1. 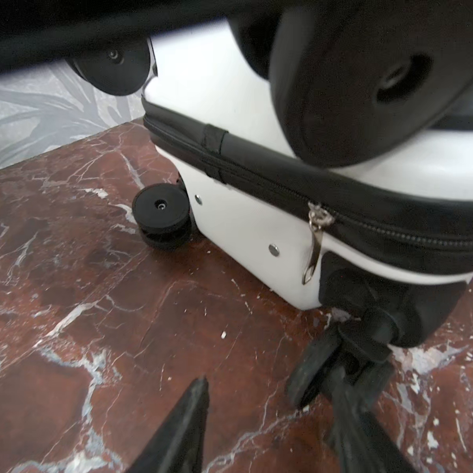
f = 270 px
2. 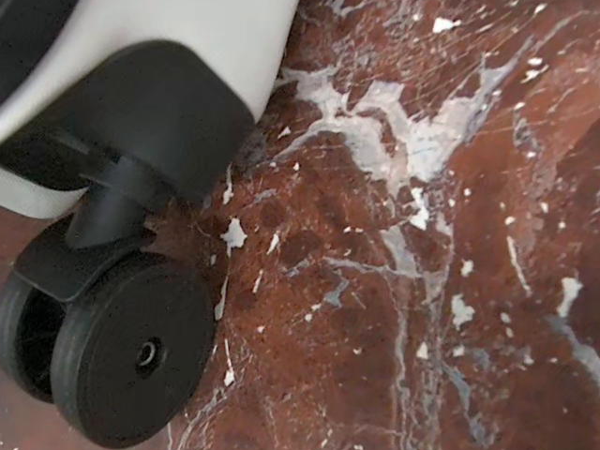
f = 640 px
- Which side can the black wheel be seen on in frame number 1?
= right
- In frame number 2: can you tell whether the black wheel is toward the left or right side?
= left
